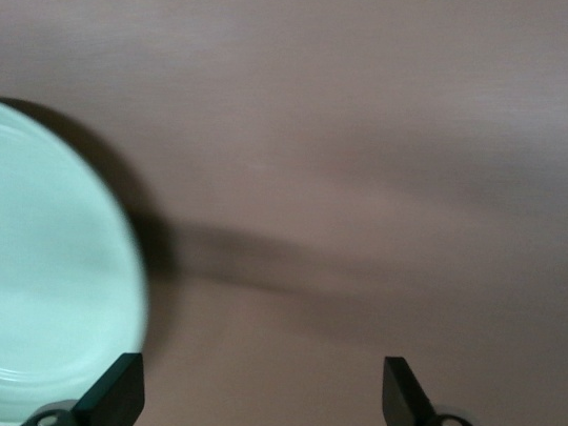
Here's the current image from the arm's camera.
Estimate how far from the lens the pale mint-green plate at pixel <24, 284> is. 0.243 m
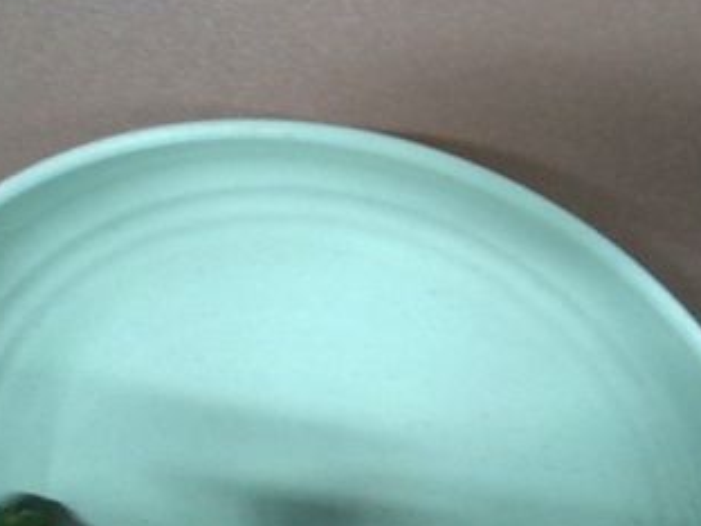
Estimate how far from the lens the plate at pixel <553, 327> is. 0.163 m
